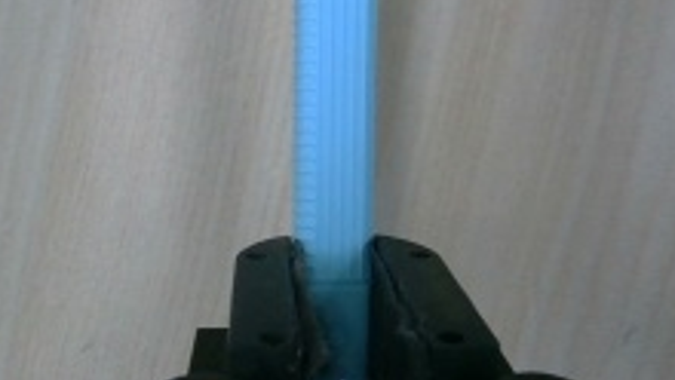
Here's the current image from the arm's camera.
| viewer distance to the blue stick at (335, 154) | 8.9 cm |
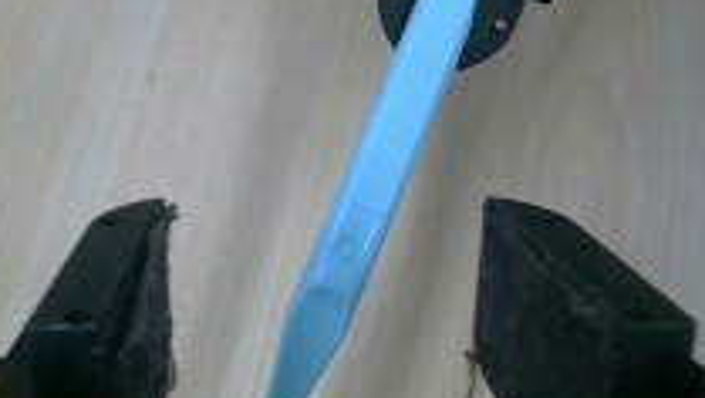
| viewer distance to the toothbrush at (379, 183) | 14.3 cm |
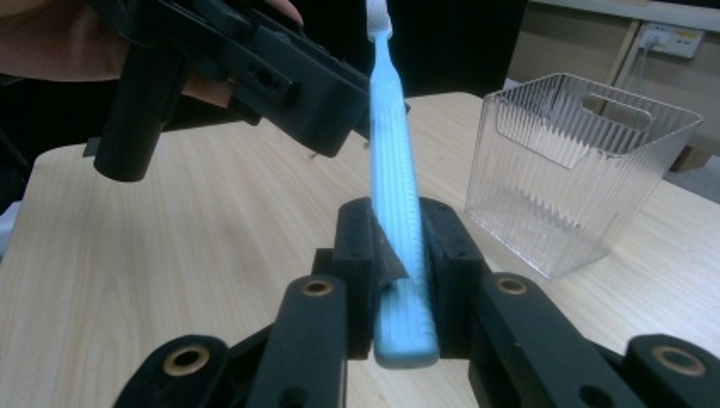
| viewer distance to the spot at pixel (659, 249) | 30.6 cm |
